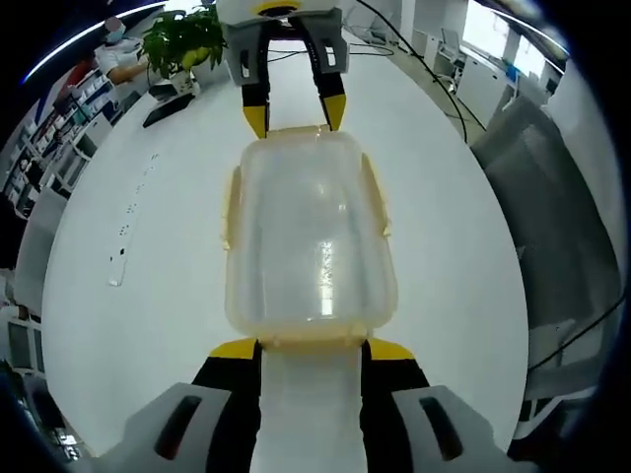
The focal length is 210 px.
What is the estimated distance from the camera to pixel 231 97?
36.6 centimetres

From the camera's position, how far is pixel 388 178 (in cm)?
23.7

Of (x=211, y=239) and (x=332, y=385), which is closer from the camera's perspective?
(x=332, y=385)

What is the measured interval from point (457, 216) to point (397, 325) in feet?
0.510

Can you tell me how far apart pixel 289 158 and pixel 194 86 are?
0.567 metres

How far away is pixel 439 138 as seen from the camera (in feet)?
0.893

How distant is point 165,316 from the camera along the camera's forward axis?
0.183 metres

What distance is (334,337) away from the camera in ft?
0.350

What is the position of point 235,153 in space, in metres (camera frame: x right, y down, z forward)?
(-0.115, -0.135, 0.273)

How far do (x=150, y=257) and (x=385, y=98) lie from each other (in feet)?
1.609

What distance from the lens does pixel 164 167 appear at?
11.14 inches

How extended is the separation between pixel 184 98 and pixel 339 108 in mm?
538

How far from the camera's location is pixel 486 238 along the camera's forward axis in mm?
198

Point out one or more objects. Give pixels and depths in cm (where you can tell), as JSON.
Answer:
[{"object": "potted green plant", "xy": [182, 39]}, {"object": "clear plastic food container", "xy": [311, 236]}, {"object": "white table", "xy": [128, 324]}, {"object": "end latch", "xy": [311, 343], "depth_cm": 10.6}, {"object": "seated person", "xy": [118, 54]}, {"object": "grey chair", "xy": [552, 197]}]

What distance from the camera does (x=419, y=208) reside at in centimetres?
21.9

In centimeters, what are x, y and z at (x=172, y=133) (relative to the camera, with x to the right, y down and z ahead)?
(-30.8, -24.3, 33.0)

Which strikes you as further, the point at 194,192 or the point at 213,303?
the point at 194,192

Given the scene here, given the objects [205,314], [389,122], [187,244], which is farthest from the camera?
[389,122]
